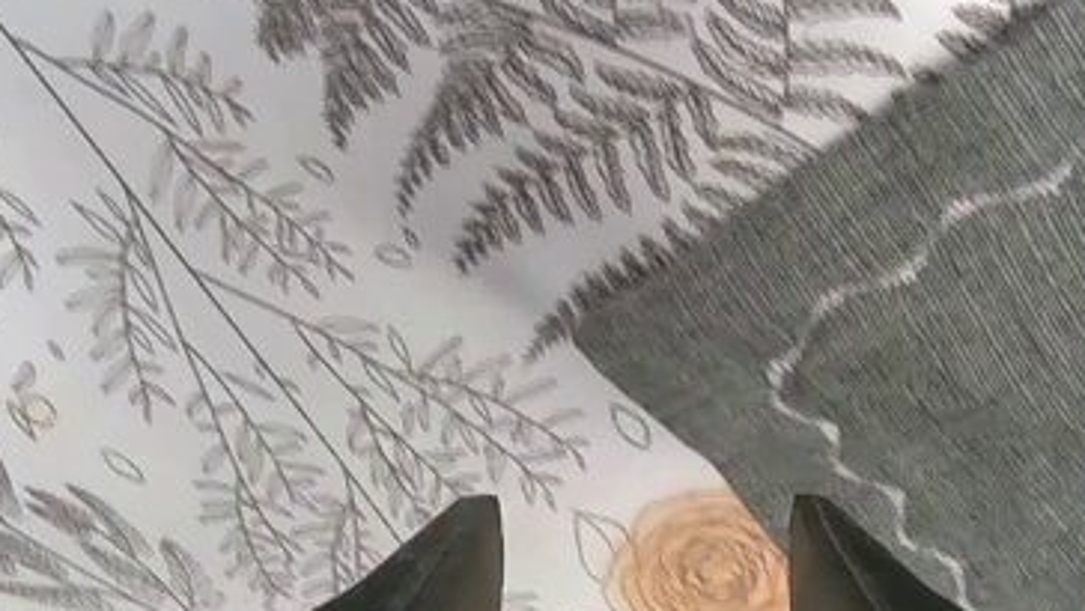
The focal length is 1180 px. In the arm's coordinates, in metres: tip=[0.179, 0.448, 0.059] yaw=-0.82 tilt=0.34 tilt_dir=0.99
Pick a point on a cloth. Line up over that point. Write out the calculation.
Cloth: pixel (225, 34)
Where the gripper would land: (668, 364)
Offset right in the image: about -0.060 m
Offset up in the image: about 0.051 m
Image right, in the arm's axes = (cos(yaw), sin(yaw)) = (cos(-0.82), sin(-0.82)) = (0.682, -0.731)
Image up, in the arm's axes = (-sin(yaw), cos(yaw)) = (0.731, 0.682)
Move = offset right * image right + offset up * image up = -0.060 * (0.682, -0.731) + 0.051 * (0.731, 0.682) = (-0.004, 0.079) m
New position = tip + move = (0.179, 0.448) + (-0.004, 0.079) = (0.175, 0.527) m
Length of the move = sqrt((-0.004)^2 + 0.079^2) = 0.079 m
Already lined up (within 0.02 m)? 0.079 >= 0.02, so no
